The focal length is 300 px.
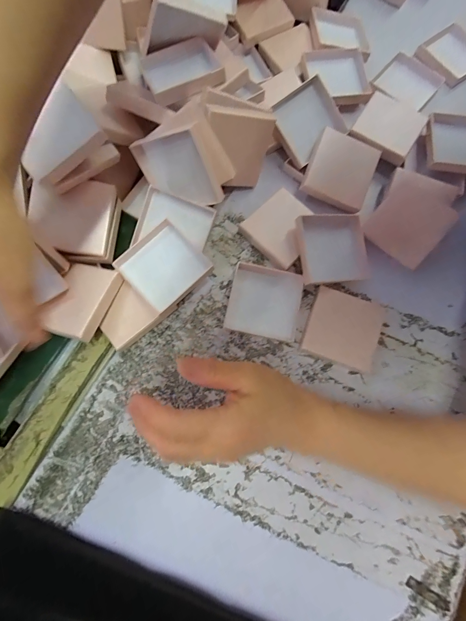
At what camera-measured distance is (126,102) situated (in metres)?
0.286

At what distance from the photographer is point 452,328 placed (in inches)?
13.07

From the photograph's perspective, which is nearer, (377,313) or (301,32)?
(377,313)

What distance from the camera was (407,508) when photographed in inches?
11.21

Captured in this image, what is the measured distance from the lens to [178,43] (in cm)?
33.0

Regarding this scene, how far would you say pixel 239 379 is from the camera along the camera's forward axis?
8.07 inches

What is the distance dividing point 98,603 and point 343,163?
0.480m

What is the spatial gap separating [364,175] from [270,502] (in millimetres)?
374

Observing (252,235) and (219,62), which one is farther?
(219,62)

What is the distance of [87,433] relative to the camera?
0.289 metres

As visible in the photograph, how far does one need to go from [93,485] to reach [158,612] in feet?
0.369

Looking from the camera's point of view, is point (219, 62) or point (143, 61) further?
point (219, 62)

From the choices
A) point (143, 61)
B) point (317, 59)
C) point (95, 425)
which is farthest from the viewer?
point (317, 59)

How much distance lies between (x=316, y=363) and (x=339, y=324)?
0.159ft

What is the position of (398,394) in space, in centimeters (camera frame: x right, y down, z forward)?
(17.4, 8.9, 31.2)

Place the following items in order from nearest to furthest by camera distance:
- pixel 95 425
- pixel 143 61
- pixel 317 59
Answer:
pixel 95 425, pixel 143 61, pixel 317 59

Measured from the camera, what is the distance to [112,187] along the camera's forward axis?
0.309 m

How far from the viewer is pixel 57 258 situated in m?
0.297

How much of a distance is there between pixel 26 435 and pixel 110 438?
0.082 m

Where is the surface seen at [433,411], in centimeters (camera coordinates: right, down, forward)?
(20.8, 10.5, 30.7)

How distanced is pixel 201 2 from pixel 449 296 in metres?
0.478

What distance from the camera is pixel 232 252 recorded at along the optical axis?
1.133 ft

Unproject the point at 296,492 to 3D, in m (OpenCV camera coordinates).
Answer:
(0.061, 0.175, 0.285)
